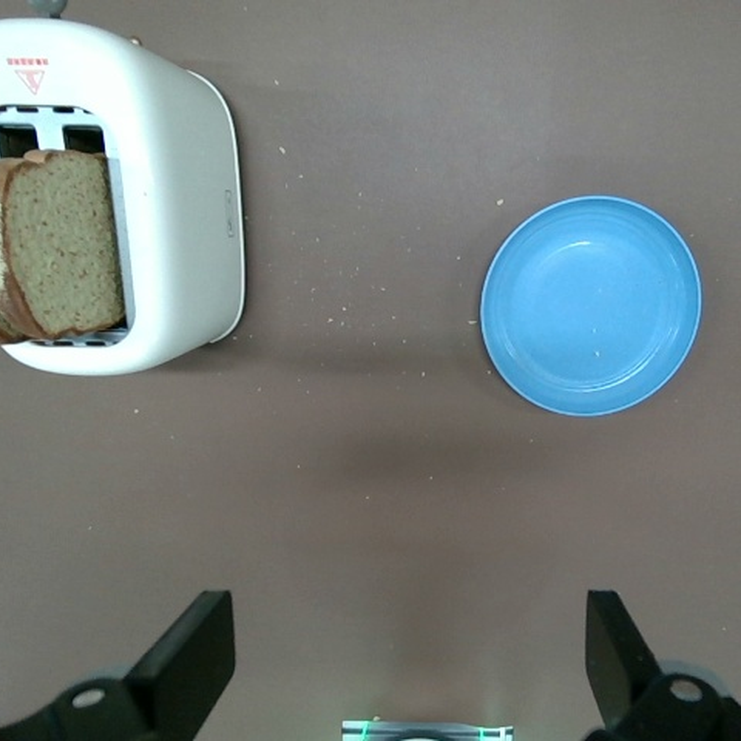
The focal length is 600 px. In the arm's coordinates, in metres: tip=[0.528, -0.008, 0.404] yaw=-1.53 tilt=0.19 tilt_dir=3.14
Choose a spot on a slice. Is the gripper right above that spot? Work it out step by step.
Slice: at (45, 224)
Where the gripper would land: (442, 320)
Offset right in the picture: about -0.220 m
Offset up in the picture: about 0.099 m
Picture right, in the arm's axes = (cos(yaw), sin(yaw)) = (cos(-1.53), sin(-1.53)) = (0.041, -0.999)
Picture up, in the arm's axes = (-sin(yaw), cos(yaw)) = (0.999, 0.041)
Move = offset right * picture right + offset up * picture up = -0.220 * (0.041, -0.999) + 0.099 * (0.999, 0.041) = (0.090, 0.224) m
New position = tip + move = (0.528, -0.008) + (0.090, 0.224) = (0.618, 0.216) m
Length of the move = sqrt(0.090^2 + 0.224^2) = 0.241 m
Lined up (within 0.02 m)? 0.241 >= 0.02, so no
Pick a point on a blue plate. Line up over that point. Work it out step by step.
Blue plate: at (593, 289)
Where the gripper would land: (442, 320)
Offset right in the picture: about 0.139 m
Offset up in the picture: about 0.028 m
Picture right, in the arm's axes = (cos(yaw), sin(yaw)) = (cos(-1.53), sin(-1.53)) = (0.041, -0.999)
Picture up, in the arm's axes = (-sin(yaw), cos(yaw)) = (0.999, 0.041)
Move = offset right * picture right + offset up * picture up = 0.139 * (0.041, -0.999) + 0.028 * (0.999, 0.041) = (0.034, -0.138) m
New position = tip + move = (0.528, -0.008) + (0.034, -0.138) = (0.562, -0.146) m
Length of the move = sqrt(0.034^2 + (-0.138)^2) = 0.142 m
Lined up to begin with (within 0.02 m)? 0.142 >= 0.02, so no
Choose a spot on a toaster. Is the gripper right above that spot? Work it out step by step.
Toaster: at (37, 84)
Where the gripper would land: (442, 320)
Offset right in the picture: about -0.239 m
Offset up in the picture: about 0.181 m
Picture right, in the arm's axes = (cos(yaw), sin(yaw)) = (cos(-1.53), sin(-1.53)) = (0.041, -0.999)
Picture up, in the arm's axes = (-sin(yaw), cos(yaw)) = (0.999, 0.041)
Move = offset right * picture right + offset up * picture up = -0.239 * (0.041, -0.999) + 0.181 * (0.999, 0.041) = (0.171, 0.246) m
New position = tip + move = (0.528, -0.008) + (0.171, 0.246) = (0.699, 0.238) m
Length of the move = sqrt(0.171^2 + 0.246^2) = 0.300 m
Lined up (within 0.02 m)? 0.300 >= 0.02, so no
